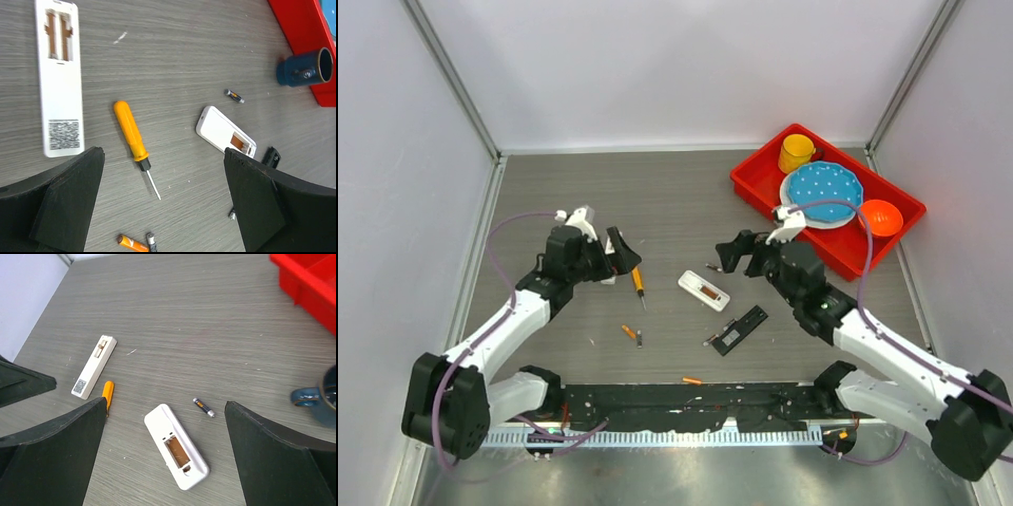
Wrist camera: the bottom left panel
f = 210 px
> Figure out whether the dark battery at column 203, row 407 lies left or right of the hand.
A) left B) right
B
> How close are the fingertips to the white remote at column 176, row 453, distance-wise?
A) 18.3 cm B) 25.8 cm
A
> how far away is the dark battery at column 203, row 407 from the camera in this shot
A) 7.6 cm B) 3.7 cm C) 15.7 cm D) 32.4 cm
D
